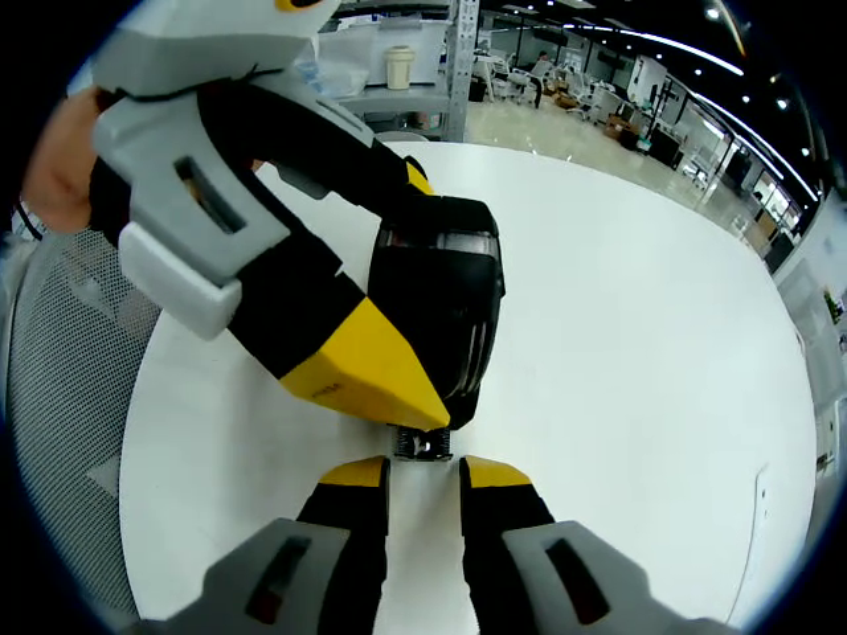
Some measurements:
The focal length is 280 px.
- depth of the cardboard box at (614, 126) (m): 2.67
